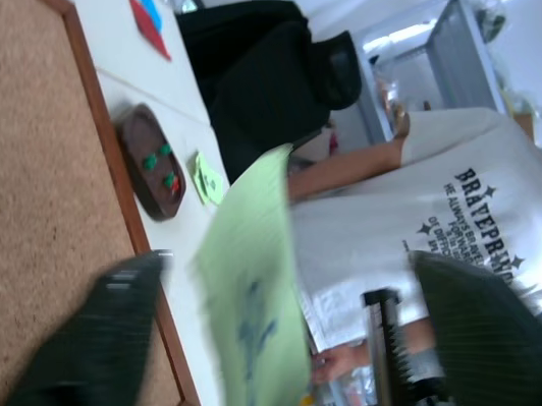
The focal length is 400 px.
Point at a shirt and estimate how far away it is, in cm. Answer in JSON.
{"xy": [476, 223], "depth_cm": 81.1}
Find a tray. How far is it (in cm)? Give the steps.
Position in the image: (134, 130)
Edge pixels: (125, 114), (175, 215)
Size in pixels = √((175 − 125)² + (215 − 114)²) = 113 px
Actual size ≈ 9.0 cm
Depth = focal length × actual size ÷ size in pixels = 400 × 9.0 ÷ 113 = 31.9 cm
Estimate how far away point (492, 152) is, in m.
0.83
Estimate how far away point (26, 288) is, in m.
0.16
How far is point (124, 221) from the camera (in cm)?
26.3
